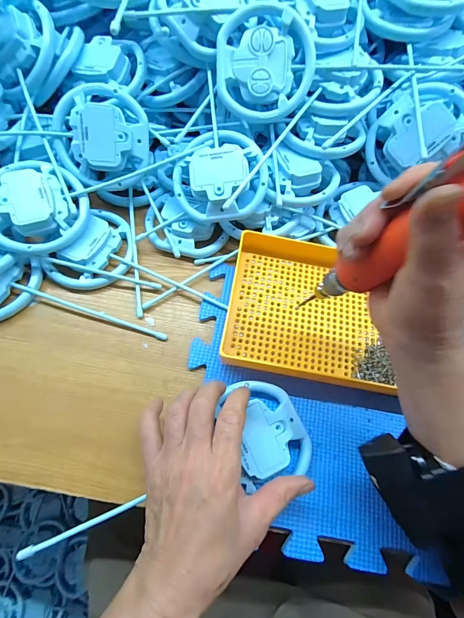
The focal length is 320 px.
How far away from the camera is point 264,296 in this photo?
13.85 inches

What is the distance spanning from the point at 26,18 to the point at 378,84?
397 millimetres

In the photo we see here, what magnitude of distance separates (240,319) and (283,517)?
186mm

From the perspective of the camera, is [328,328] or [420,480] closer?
[420,480]

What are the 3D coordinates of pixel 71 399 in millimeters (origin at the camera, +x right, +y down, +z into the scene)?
(-158, 89, 309)

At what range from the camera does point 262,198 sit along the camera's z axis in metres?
0.353

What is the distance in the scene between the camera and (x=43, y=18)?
0.345m

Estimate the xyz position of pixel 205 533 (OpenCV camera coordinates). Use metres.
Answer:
(-0.017, 0.146, 0.205)

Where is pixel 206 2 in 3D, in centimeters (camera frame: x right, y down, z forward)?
(-2.6, -31.2, 32.2)

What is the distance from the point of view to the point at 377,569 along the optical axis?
10.58 inches

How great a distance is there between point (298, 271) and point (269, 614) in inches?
15.07

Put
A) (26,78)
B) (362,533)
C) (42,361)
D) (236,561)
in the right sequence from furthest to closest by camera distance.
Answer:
(26,78)
(42,361)
(362,533)
(236,561)

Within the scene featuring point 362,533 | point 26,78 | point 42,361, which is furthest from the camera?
point 26,78

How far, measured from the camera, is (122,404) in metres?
0.308

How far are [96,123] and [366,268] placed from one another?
0.313 metres

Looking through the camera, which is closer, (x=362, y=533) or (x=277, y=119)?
(x=362, y=533)

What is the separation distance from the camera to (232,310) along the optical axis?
34.2 centimetres

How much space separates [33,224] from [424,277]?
13.77 inches

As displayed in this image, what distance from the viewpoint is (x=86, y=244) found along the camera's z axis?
0.351 meters

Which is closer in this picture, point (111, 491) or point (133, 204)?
point (111, 491)

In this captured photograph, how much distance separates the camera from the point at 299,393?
324mm

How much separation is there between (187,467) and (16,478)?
17.6 cm

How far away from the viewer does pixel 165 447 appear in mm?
238
